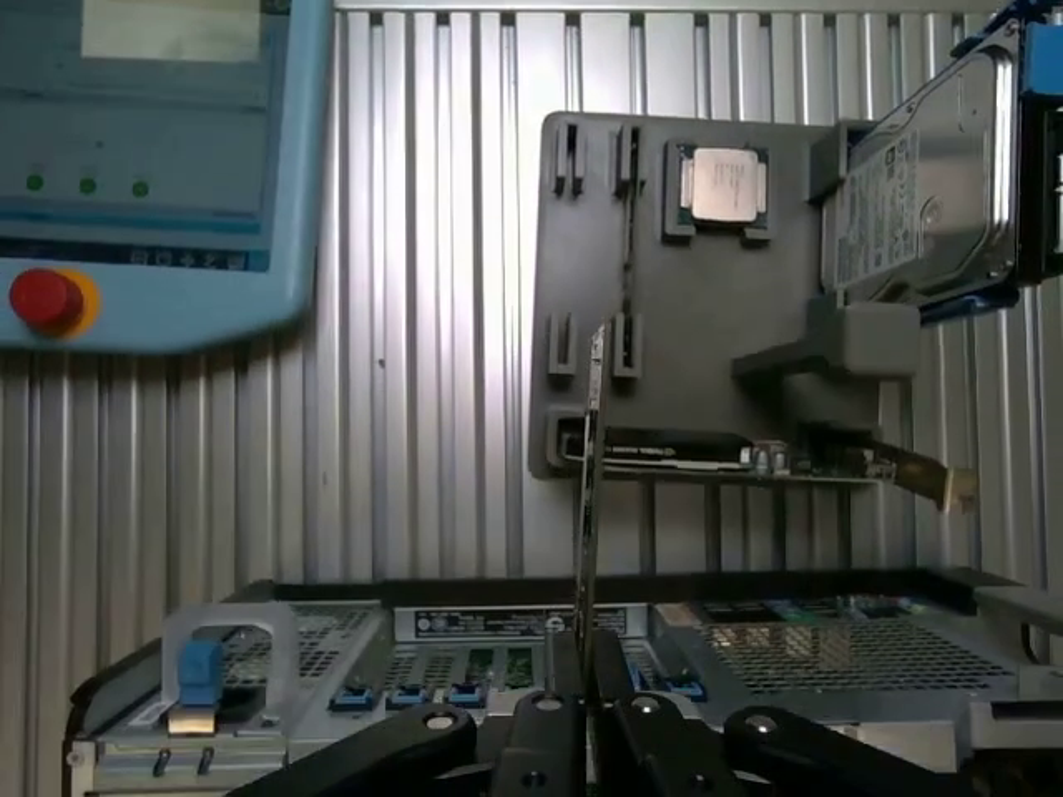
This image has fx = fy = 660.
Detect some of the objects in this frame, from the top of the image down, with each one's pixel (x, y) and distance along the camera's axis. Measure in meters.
silver hard drive: [924, 210]; 0.284 m
metal server chassis: [962, 689]; 0.244 m

